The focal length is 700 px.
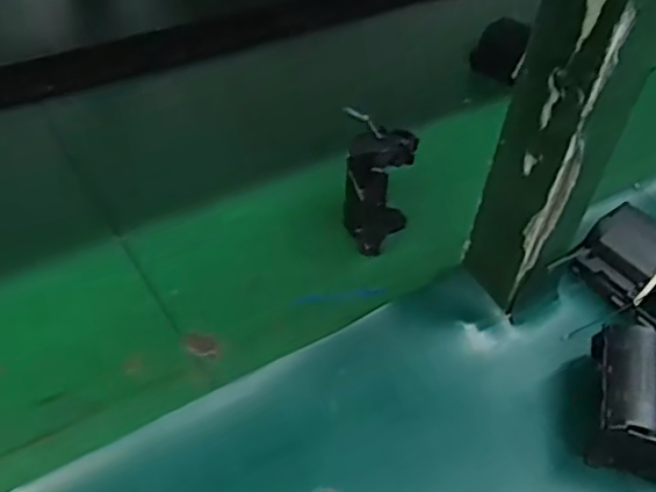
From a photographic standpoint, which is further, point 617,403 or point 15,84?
point 15,84

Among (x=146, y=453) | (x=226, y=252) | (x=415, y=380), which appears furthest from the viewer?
(x=226, y=252)

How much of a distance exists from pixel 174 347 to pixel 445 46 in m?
0.383

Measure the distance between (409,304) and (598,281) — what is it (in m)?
0.119

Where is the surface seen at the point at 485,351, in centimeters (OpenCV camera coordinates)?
(8.9, 5.9, 39.5)

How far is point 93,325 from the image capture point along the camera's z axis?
0.398 meters

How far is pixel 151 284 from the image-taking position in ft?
1.365

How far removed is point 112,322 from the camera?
0.399m

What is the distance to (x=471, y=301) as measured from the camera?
1.349 ft

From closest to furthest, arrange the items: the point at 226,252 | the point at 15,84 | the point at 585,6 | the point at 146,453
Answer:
1. the point at 585,6
2. the point at 146,453
3. the point at 226,252
4. the point at 15,84

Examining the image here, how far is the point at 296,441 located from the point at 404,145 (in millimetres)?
184

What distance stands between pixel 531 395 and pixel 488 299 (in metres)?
0.060

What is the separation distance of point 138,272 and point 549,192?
9.42 inches

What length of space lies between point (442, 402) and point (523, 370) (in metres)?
0.052

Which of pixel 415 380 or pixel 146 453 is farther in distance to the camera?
pixel 415 380

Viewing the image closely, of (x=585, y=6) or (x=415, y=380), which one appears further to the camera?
(x=415, y=380)

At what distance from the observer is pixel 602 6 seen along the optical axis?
280 millimetres

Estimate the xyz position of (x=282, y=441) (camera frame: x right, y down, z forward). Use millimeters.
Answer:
(-22, 95, 341)

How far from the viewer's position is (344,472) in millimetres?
336

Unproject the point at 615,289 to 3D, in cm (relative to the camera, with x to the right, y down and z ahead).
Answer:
(17.2, 2.6, 41.9)

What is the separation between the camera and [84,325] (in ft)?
1.307

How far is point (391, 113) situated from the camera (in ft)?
2.140

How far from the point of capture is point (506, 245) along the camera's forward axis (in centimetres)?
37.7
